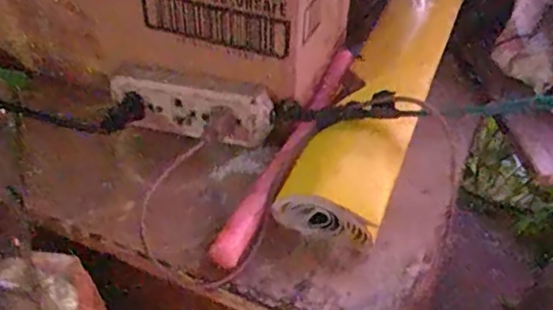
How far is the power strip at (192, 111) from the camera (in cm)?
47.3
